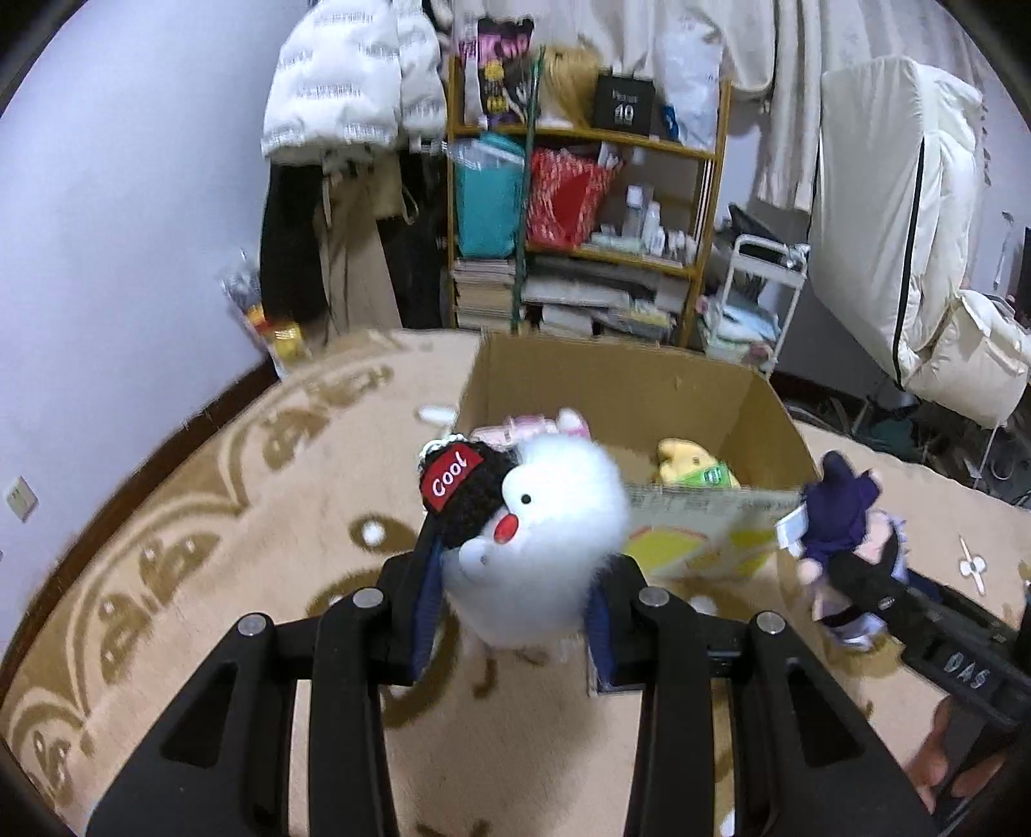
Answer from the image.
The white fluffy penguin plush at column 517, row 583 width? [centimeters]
4.7 cm

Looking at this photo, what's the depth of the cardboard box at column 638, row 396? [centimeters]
33.1 cm

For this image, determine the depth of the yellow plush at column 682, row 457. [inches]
12.3 in

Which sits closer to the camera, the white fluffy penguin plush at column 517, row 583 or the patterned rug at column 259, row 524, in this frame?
the white fluffy penguin plush

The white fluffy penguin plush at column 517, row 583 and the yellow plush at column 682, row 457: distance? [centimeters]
26.4 cm

